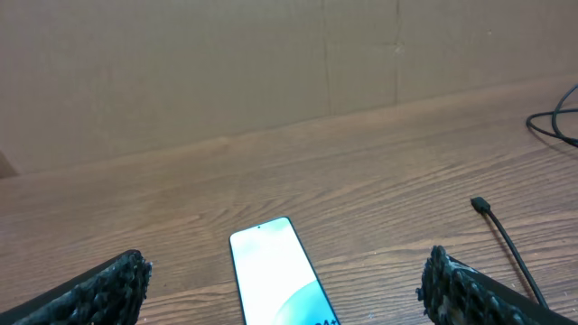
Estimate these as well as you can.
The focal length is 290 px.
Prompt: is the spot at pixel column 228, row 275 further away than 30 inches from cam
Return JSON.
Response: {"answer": false}

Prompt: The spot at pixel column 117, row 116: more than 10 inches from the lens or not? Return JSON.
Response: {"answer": true}

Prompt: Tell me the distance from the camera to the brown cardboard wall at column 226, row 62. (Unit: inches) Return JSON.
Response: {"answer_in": 22.1}

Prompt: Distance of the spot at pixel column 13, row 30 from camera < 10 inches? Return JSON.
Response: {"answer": false}

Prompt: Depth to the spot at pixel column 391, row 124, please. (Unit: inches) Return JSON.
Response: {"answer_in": 21.9}

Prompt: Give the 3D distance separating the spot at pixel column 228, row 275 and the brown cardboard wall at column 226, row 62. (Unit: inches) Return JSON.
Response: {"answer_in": 15.9}

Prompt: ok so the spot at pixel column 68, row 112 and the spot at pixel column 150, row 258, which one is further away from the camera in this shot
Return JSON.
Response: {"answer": "spot at pixel column 68, row 112"}

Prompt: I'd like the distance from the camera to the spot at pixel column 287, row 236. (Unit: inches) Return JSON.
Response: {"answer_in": 13.0}

